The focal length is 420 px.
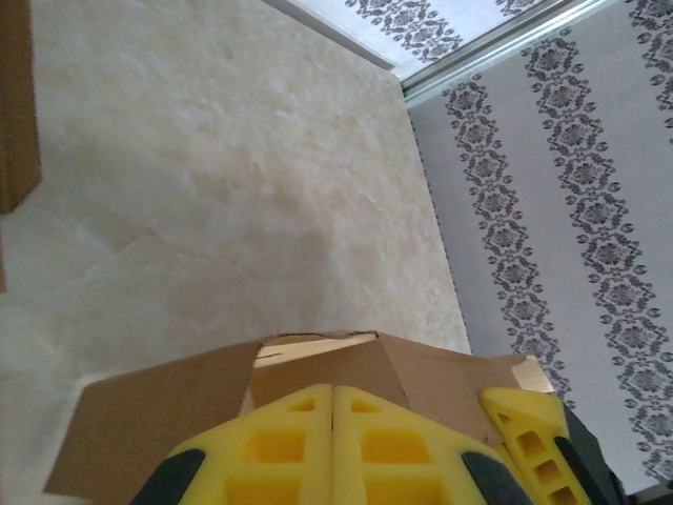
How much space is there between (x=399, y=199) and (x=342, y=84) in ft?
0.545

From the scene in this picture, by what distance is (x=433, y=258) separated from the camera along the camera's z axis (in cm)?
60.7

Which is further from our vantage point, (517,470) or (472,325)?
(472,325)

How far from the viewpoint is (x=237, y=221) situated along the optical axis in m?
0.334

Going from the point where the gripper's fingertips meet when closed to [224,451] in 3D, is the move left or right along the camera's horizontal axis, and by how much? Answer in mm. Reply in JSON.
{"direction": "left", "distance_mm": 17}

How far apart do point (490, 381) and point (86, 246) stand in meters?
0.241

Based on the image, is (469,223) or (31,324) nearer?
(31,324)

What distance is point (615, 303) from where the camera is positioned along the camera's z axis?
57.6cm

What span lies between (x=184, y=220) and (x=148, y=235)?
0.031 m

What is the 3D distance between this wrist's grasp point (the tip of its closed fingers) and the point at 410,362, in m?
0.085

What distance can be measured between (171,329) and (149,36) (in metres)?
0.222

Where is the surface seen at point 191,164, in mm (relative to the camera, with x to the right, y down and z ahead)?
(-104, -69, 313)

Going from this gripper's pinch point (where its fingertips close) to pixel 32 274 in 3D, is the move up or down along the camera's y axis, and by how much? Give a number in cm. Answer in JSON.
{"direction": "up", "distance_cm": 2.5}

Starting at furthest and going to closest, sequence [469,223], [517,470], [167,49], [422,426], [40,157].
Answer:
[469,223] > [167,49] > [40,157] > [517,470] > [422,426]

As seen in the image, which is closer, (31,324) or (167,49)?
(31,324)

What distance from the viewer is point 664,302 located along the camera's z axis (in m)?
0.542

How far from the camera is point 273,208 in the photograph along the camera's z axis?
37.1 centimetres

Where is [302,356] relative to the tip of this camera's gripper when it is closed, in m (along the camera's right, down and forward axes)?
(-0.011, 0.002, 0.056)

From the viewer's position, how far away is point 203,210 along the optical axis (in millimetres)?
311

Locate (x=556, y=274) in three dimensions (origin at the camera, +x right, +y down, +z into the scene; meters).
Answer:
(0.343, 0.027, 0.621)

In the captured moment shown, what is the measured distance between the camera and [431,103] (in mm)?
729

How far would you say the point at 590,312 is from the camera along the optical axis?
596mm

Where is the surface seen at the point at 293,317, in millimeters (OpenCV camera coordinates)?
(-31, 53, 358)

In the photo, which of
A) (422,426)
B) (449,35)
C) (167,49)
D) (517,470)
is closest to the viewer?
(422,426)

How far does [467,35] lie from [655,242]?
401 mm

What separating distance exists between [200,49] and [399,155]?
0.333 m

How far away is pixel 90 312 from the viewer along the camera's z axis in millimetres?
233
